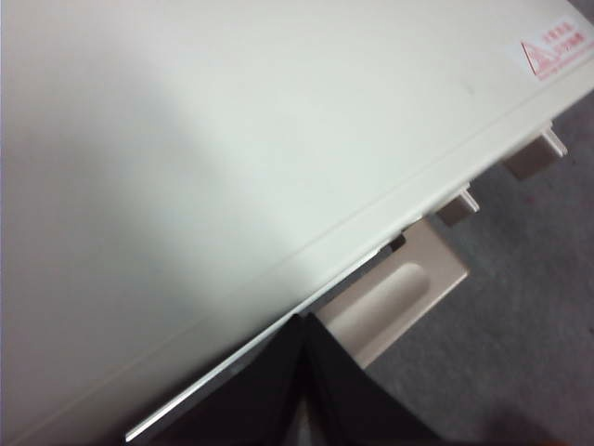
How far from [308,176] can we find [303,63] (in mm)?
37

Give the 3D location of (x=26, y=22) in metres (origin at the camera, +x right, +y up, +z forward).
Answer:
(-0.077, 0.056, 0.117)

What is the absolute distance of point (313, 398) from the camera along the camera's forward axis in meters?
0.094

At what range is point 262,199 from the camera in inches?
4.64

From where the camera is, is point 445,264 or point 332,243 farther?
point 445,264

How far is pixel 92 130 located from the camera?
0.113m

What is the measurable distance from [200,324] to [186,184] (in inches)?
1.48

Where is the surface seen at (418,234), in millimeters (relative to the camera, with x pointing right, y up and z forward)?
(39, -4, 144)

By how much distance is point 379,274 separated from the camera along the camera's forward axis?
0.135m

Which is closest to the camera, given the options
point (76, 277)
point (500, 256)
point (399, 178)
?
point (76, 277)

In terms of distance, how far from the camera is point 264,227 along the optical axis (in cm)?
11.6

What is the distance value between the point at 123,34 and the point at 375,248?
0.095m

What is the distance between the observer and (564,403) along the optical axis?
0.351 metres

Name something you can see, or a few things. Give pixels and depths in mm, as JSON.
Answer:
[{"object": "handle", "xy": [393, 302], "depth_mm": 132}]

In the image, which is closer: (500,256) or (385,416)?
(385,416)

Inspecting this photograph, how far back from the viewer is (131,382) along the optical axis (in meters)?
0.100

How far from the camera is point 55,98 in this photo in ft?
0.371

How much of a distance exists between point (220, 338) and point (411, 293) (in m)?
0.062
